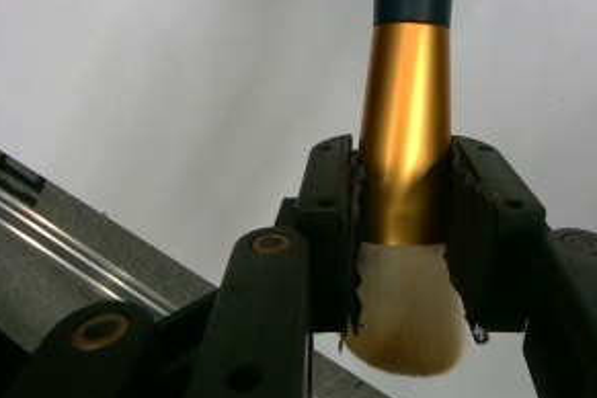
> Which side, left or right, should the arm veer to avoid clipping the gold ferrule?
left
> Which side edge, right or left, could the gold ferrule reach with the shorter sideways trip?
right
